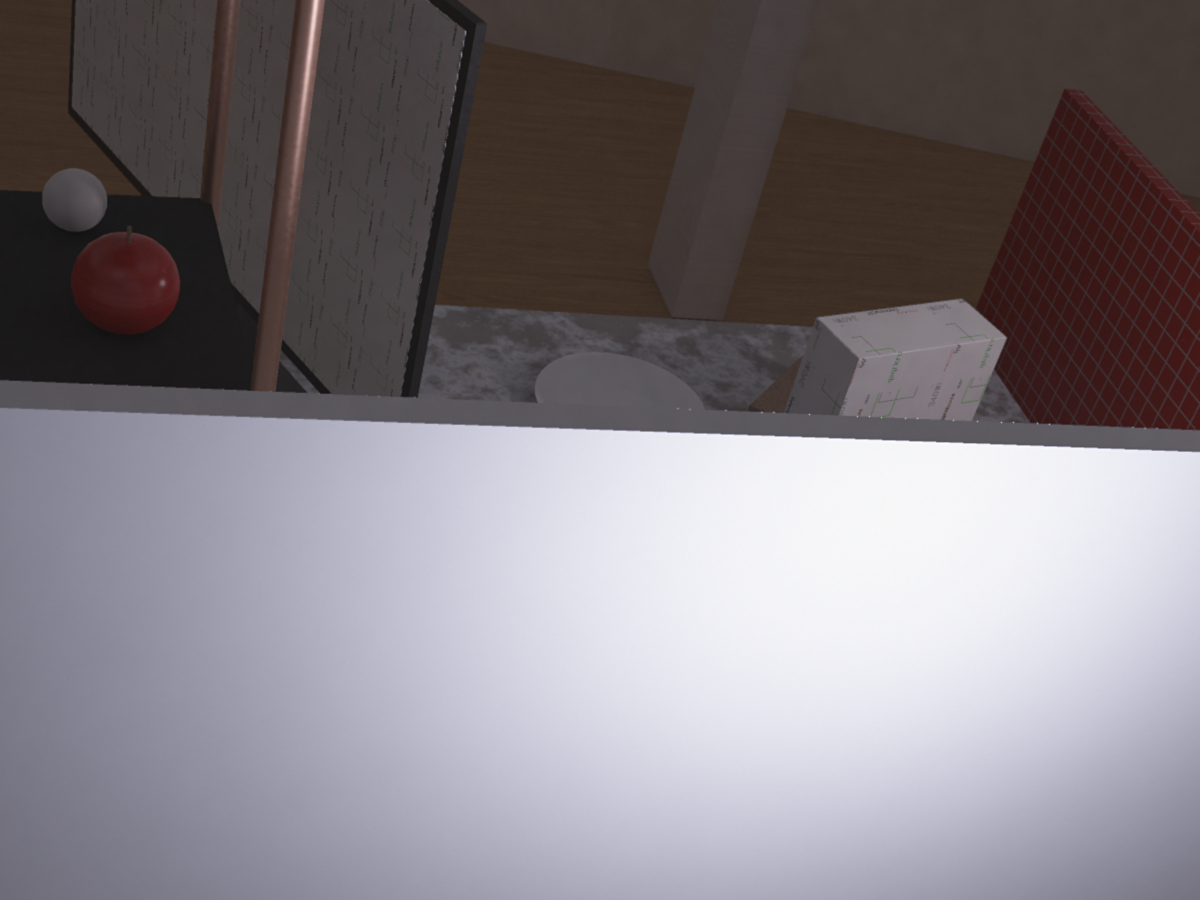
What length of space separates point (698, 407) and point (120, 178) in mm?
1839

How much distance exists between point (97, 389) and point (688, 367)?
975mm

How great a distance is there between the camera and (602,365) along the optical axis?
162.2 cm

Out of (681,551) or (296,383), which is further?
(296,383)

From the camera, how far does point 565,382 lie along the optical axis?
1.59 m

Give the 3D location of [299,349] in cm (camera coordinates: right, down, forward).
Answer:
(-22.7, -7.6, 129.7)

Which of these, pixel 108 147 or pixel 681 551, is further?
pixel 108 147

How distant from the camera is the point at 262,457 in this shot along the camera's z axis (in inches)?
30.52

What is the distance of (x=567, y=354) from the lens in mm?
1649

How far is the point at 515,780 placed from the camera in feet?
3.12

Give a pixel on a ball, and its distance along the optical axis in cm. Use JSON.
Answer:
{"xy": [74, 200], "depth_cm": 107.9}

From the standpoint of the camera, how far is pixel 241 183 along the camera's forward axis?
51.61 inches

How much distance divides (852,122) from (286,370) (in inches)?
107.42

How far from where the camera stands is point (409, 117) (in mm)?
1107

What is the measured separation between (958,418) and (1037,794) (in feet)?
1.53

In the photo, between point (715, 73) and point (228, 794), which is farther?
point (715, 73)

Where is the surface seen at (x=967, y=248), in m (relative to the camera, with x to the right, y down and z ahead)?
(0.772, -0.423, 3.606)

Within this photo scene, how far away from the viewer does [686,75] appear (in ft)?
12.97
